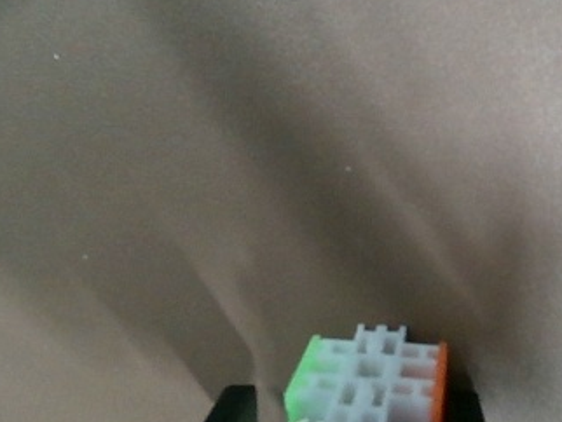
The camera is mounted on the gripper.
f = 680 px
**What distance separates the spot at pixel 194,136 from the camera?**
150 mm.

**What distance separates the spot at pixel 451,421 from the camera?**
142 mm.

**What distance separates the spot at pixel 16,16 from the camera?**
153 mm.

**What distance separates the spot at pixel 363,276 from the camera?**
149 mm.

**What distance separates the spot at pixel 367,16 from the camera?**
132 mm.

